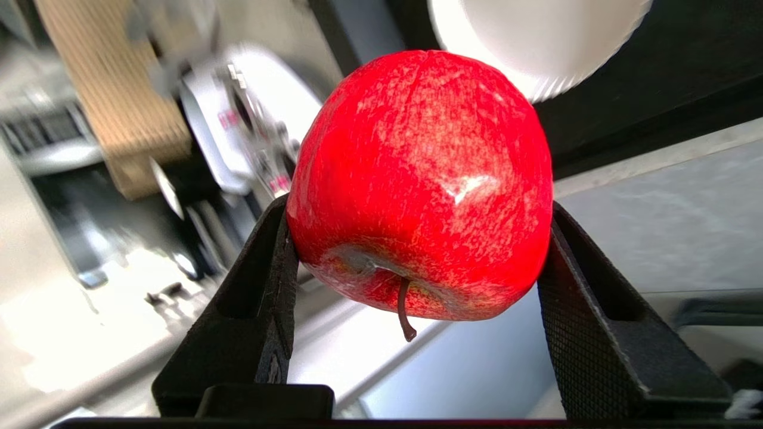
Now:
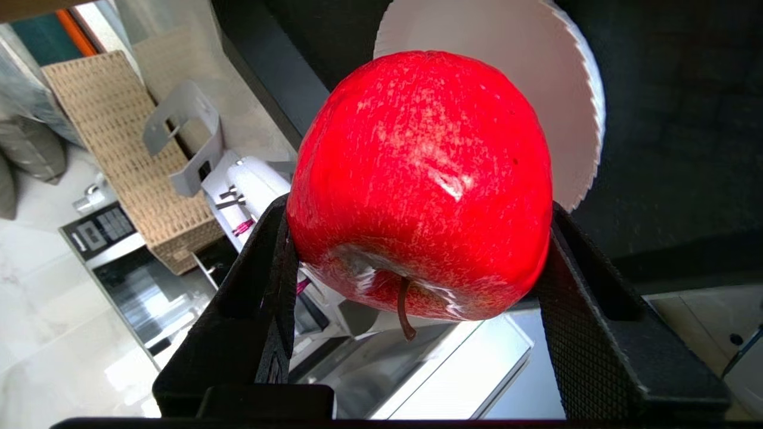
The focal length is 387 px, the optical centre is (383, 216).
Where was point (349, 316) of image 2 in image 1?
hidden
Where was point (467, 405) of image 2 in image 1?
hidden
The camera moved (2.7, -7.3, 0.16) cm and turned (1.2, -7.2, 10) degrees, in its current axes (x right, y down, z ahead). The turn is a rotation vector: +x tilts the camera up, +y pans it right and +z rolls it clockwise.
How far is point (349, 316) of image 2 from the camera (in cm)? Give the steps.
Match in image 1: hidden, so can't triangulate
Estimated depth ~ 33.3 cm
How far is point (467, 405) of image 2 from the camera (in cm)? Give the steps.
Match in image 1: hidden, so can't triangulate
Estimated depth ~ 28.4 cm
